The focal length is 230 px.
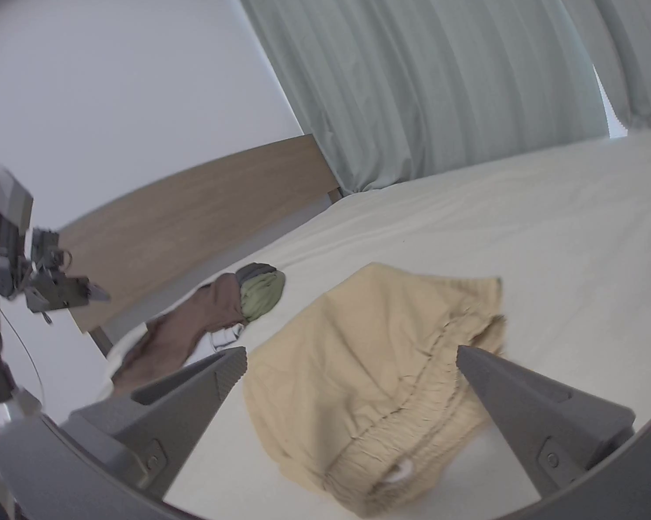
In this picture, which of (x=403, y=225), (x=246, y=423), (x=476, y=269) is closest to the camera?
(x=246, y=423)

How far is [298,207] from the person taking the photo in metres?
1.226

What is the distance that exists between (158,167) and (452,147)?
1338 millimetres

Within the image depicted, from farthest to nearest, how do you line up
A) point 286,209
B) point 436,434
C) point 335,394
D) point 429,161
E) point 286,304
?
point 286,209
point 429,161
point 286,304
point 335,394
point 436,434

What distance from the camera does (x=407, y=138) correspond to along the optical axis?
0.960 metres

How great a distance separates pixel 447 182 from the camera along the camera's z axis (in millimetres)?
722

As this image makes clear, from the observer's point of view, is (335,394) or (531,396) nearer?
(531,396)

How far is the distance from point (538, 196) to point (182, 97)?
1469mm

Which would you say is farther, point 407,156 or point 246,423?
point 407,156

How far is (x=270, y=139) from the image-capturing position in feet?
3.963

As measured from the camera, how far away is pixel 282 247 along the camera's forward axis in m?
0.852

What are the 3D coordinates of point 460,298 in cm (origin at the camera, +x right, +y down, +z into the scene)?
(12.7, 3.9, 19.2)

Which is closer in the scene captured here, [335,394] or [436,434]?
[436,434]

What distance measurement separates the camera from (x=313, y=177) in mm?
1291

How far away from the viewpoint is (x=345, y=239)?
63.0cm

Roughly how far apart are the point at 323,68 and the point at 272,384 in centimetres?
143.7

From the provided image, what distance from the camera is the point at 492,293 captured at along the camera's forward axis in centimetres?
19.8

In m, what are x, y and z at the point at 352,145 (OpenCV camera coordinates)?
(0.148, -0.660, 1.199)

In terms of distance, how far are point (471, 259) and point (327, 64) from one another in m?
1.312

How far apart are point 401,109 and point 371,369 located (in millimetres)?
1125

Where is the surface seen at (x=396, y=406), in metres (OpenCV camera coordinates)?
(0.049, 0.109, 0.147)

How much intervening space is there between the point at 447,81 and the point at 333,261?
0.918 meters

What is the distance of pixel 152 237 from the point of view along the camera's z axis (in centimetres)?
79.8
